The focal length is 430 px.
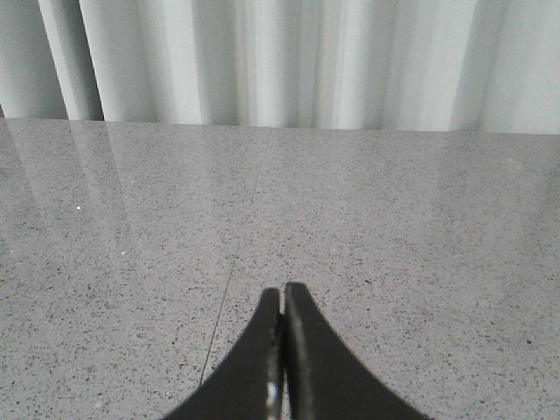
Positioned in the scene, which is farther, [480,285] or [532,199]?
[532,199]

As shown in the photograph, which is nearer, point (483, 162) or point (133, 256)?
point (133, 256)

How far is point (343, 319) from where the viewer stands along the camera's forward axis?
0.345 m

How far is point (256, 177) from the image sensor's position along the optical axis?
21.66 inches

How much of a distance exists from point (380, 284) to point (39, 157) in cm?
49.2

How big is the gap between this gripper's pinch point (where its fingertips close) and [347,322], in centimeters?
24.0

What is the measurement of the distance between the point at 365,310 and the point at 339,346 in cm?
28.4

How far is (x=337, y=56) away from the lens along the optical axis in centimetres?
64.5

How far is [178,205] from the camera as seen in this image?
0.493m

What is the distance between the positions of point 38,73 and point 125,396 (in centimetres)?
61.2

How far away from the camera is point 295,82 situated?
676mm

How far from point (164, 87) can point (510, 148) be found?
0.533m

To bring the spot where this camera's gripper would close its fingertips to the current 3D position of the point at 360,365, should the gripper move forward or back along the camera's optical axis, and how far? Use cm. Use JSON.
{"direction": "back", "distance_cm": 4.0}

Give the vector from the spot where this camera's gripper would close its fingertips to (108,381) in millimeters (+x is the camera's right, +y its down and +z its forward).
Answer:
(-119, 93, 181)

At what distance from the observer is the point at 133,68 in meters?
0.687

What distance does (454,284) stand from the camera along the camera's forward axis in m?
0.379

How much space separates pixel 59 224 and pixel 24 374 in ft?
0.631

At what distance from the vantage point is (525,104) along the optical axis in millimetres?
662

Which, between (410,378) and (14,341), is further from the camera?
(14,341)

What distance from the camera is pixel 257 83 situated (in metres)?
0.679

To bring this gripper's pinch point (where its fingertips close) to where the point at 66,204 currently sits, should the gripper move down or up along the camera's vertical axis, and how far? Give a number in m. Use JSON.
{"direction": "up", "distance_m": 0.027}

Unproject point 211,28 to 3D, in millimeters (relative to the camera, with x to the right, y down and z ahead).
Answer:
(-96, -251, 634)

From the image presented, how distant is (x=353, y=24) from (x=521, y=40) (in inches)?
9.64

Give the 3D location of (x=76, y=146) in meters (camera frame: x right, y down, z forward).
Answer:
(-0.293, -0.078, 0.633)

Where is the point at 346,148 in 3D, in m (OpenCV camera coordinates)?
(0.101, -0.075, 0.626)

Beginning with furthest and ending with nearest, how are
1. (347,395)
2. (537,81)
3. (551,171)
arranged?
1. (537,81)
2. (551,171)
3. (347,395)

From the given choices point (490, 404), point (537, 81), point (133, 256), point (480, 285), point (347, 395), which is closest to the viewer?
point (347, 395)
